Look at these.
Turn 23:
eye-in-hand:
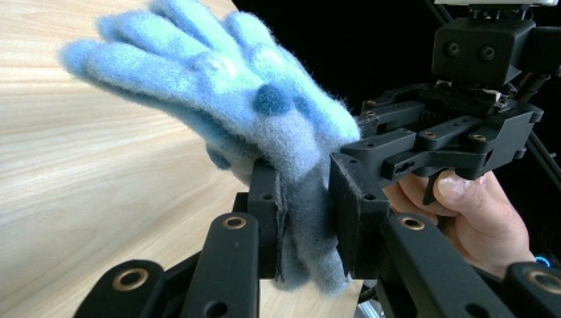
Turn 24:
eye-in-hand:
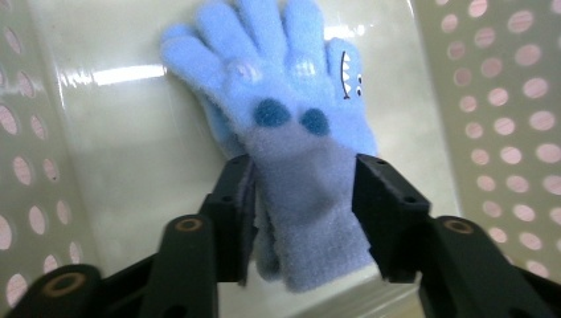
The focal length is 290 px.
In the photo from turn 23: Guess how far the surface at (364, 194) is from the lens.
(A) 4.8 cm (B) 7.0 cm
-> (B) 7.0 cm
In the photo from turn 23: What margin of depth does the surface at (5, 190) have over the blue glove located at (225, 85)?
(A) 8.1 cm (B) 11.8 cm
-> (A) 8.1 cm
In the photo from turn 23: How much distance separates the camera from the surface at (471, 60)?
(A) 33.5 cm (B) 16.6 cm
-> (B) 16.6 cm
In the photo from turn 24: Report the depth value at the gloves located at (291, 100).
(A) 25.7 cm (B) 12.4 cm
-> (B) 12.4 cm
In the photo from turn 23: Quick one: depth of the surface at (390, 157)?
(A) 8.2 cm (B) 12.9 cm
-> (B) 12.9 cm
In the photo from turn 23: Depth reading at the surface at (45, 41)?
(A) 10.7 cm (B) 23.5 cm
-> (B) 23.5 cm
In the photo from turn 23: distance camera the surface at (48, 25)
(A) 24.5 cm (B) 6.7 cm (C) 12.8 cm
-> (A) 24.5 cm
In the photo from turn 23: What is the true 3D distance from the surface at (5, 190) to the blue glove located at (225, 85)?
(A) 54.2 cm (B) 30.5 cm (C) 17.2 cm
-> (C) 17.2 cm
